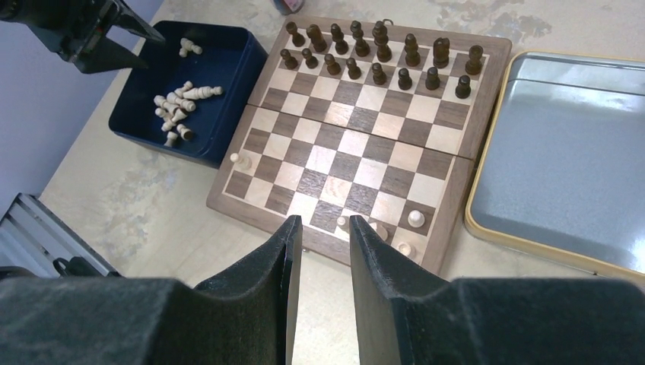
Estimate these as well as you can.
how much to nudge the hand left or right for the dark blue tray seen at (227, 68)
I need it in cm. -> I'd say 15.1cm left.
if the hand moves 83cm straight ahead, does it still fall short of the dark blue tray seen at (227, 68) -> no
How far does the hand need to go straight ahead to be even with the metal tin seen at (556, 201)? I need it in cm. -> That'd be 10.8cm.
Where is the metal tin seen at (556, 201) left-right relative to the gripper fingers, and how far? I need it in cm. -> Looks like 22.5cm right.
